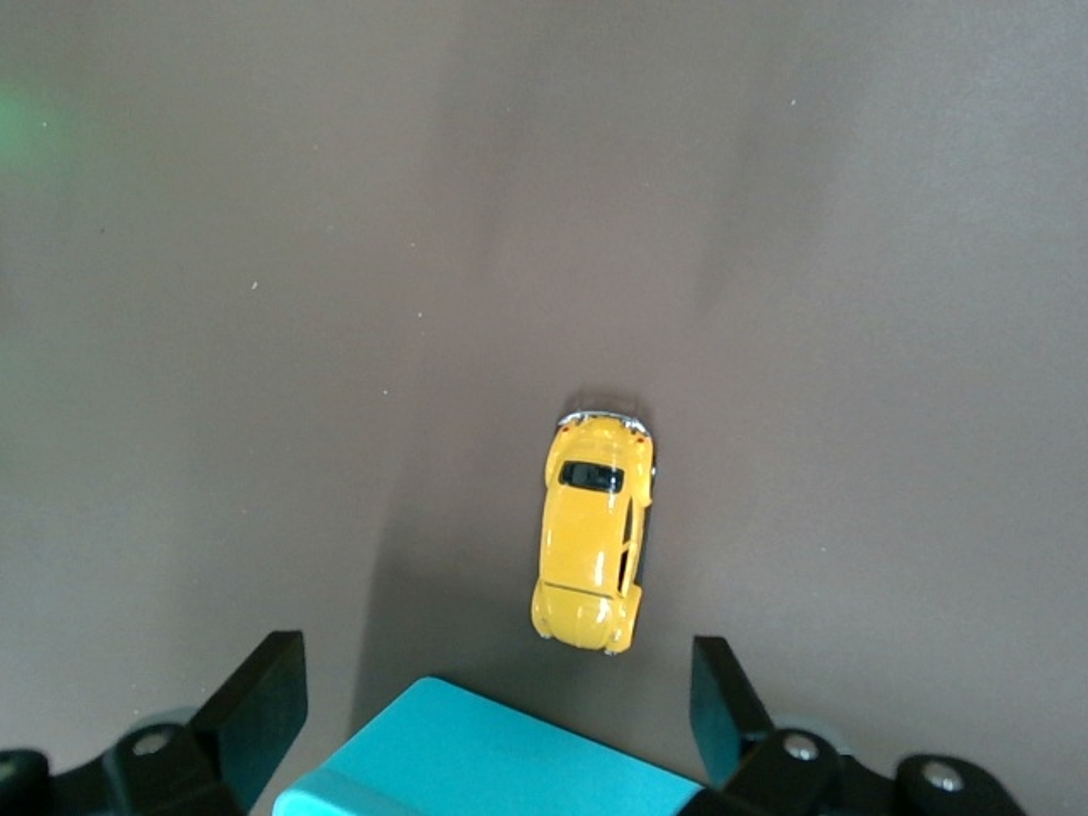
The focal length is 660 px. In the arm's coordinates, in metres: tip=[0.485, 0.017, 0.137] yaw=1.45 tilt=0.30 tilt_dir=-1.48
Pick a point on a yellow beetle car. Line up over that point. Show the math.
Yellow beetle car: at (599, 471)
Where the gripper would land: (596, 512)
Offset right in the picture ≈ 0.000 m
Offset up in the picture ≈ 0.016 m
Picture right, in the arm's axes = (cos(yaw), sin(yaw)) = (cos(1.45), sin(1.45)) = (0.121, 0.993)
Picture up, in the arm's axes = (-sin(yaw), cos(yaw)) = (-0.993, 0.121)
Move = offset right * picture right + offset up * picture up = 0.000 * (0.121, 0.993) + 0.016 * (-0.993, 0.121) = (-0.016, 0.002) m
Goal = tip + move = (0.485, 0.017) + (-0.016, 0.002) = (0.469, 0.019) m
Length of the move = sqrt((-0.016)^2 + 0.002^2) = 0.016 m
Lined up before moving (within 0.02 m)? 0.016 < 0.02, so yes
